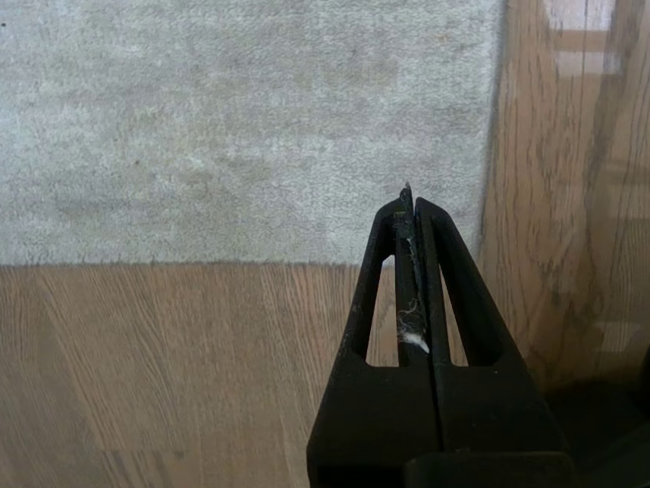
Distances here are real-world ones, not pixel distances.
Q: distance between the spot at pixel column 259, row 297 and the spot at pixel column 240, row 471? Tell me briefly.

roughly 275 millimeters

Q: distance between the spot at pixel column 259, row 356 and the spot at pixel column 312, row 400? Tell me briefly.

roughly 87 millimeters

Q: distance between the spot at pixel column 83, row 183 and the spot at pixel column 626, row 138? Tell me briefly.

roughly 524 millimeters

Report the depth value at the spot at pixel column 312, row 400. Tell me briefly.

Roughly 598 millimeters from the viewpoint.

